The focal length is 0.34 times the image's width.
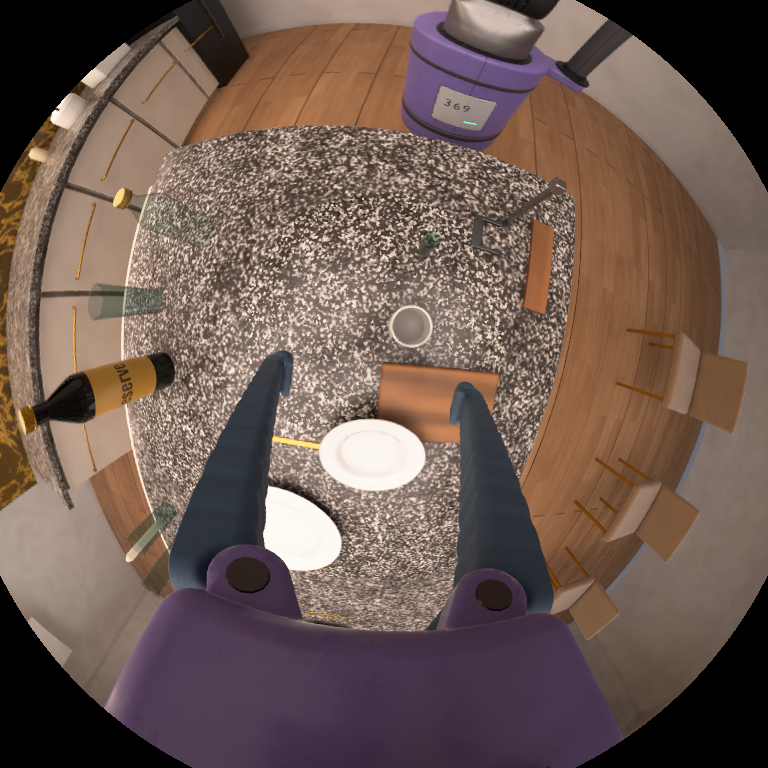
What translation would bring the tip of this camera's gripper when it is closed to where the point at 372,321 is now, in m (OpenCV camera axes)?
(-0.006, -0.100, 0.100)

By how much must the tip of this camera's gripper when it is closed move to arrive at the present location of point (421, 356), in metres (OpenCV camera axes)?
(0.074, -0.046, 0.115)

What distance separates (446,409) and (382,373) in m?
0.121

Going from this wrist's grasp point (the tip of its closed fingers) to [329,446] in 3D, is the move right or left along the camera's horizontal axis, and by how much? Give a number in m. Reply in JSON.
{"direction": "left", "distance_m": 0.076}

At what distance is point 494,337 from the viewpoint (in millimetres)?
413

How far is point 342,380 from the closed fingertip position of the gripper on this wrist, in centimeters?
13.3

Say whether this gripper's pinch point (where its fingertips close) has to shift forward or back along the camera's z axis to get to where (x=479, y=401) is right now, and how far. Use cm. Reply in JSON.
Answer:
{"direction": "back", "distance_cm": 5.5}

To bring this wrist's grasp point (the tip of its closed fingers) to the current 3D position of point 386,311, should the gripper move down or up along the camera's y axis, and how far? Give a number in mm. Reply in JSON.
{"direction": "up", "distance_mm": 116}

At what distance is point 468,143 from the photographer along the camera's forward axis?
0.437 meters

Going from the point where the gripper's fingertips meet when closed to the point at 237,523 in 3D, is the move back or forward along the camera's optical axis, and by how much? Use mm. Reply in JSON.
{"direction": "back", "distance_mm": 249}

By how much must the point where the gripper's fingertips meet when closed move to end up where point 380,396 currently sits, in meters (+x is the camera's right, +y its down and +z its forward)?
(0.007, 0.019, 0.104)

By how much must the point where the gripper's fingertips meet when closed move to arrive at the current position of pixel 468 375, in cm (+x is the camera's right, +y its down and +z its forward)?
(14.9, -1.5, 10.0)

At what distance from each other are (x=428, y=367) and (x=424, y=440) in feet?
0.407

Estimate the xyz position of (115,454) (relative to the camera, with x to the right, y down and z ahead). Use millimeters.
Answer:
(-1826, 480, 1025)

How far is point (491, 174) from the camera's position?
0.340 m

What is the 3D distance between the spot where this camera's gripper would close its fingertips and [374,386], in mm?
124

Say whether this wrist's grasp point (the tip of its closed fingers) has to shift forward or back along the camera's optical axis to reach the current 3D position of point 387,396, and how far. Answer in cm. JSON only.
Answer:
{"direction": "forward", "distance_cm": 10.4}

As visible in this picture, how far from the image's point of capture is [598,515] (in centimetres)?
173.3

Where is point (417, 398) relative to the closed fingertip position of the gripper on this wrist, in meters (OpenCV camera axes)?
(0.066, 0.022, 0.106)

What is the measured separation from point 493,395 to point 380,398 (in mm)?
192
